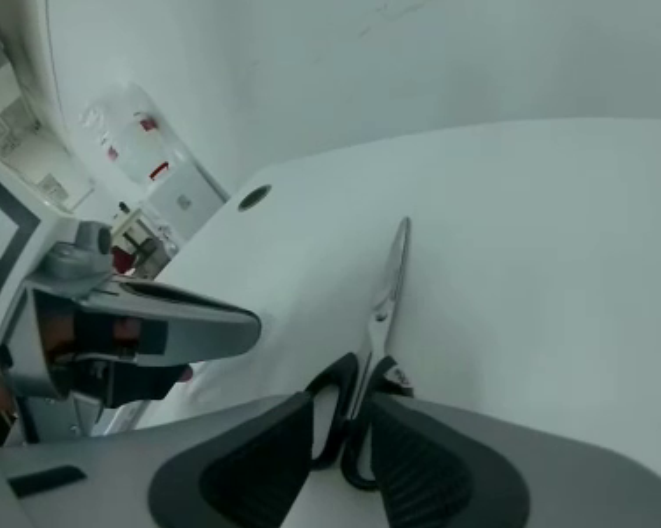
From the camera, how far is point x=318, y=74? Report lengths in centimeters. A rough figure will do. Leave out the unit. 51
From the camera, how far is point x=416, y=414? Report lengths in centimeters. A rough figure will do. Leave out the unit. 8
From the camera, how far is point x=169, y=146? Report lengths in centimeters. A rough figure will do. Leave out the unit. 109
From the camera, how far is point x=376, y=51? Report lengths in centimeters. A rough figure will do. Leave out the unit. 41
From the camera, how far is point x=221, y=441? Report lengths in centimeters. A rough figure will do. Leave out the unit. 6
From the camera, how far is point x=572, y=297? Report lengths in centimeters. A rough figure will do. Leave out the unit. 11
